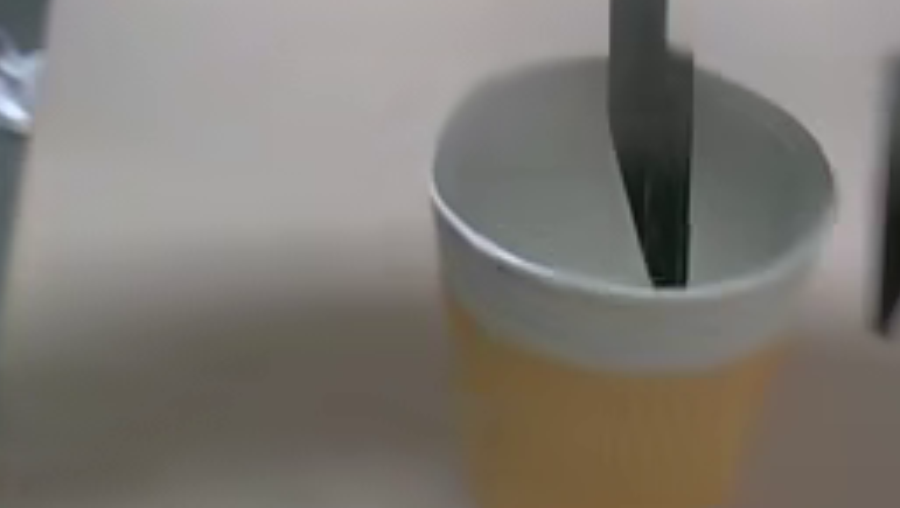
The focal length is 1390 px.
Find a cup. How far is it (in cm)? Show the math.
Pixel: (611, 394)
Opposite edges: (450, 324), (793, 324)
Span in the image = 793 − 450 = 343 px
Real span ≈ 6.1 cm
Depth = focal length × real span ÷ span in the image = 1390 × 6.1 ÷ 343 = 24.7 cm
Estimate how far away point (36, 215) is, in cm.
36.9
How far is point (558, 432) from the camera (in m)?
0.256
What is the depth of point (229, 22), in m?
0.427
